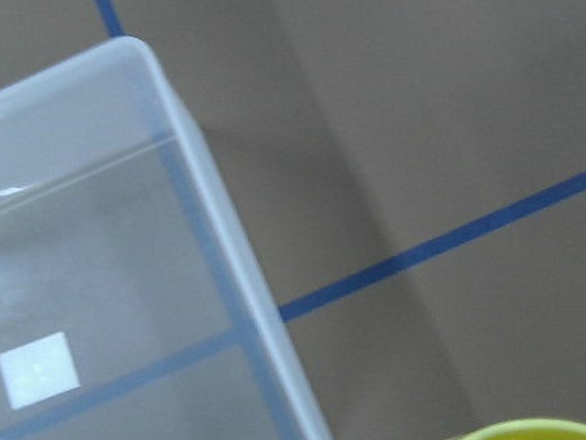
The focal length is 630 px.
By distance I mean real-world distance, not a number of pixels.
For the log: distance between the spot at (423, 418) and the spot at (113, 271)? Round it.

21 cm

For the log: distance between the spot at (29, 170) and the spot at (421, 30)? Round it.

26 cm

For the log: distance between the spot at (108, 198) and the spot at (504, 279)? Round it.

25 cm

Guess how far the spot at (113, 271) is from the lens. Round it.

40 cm

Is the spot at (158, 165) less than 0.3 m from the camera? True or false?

false

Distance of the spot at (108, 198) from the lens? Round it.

40 cm

